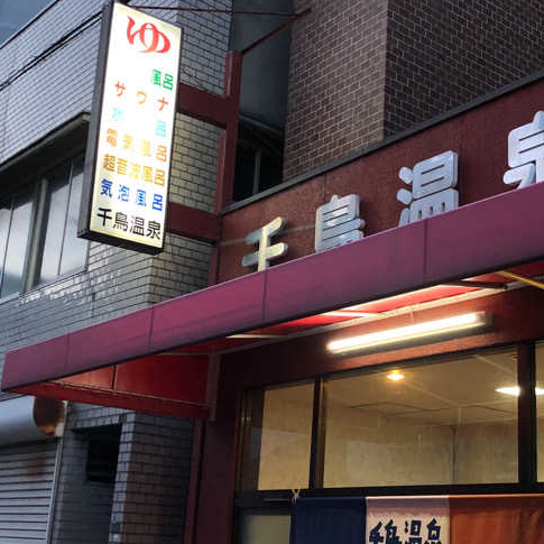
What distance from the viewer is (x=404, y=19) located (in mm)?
10969

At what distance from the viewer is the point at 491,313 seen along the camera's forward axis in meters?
7.45

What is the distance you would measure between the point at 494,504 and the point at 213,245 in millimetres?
4785

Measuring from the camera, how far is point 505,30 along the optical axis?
1205cm

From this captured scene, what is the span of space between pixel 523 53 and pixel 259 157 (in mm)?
3534

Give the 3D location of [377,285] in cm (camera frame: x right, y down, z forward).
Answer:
(62, 8, 582)

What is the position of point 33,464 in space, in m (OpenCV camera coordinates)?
(-2.94, 2.38, 12.42)

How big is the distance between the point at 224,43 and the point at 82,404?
15.1 feet

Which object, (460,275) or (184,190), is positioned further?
(184,190)

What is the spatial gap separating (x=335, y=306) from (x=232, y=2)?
7.16 meters

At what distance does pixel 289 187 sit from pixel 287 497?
118 inches

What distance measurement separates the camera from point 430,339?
799 cm

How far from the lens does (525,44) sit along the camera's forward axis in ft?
40.2

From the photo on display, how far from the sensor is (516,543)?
6.63 meters

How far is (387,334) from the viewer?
826cm

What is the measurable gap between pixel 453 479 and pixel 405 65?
507 centimetres

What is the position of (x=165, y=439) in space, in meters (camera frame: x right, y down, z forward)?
(-1.14, 1.80, 10.75)

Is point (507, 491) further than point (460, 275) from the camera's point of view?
Yes

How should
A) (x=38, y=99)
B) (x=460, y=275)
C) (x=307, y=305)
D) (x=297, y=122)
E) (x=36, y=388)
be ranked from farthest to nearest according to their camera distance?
1. (x=38, y=99)
2. (x=297, y=122)
3. (x=36, y=388)
4. (x=307, y=305)
5. (x=460, y=275)

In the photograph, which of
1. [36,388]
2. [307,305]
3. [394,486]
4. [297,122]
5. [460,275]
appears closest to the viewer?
[460,275]

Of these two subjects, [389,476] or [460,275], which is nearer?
[460,275]

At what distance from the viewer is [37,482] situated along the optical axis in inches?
480

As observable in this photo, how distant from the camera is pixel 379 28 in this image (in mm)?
10860
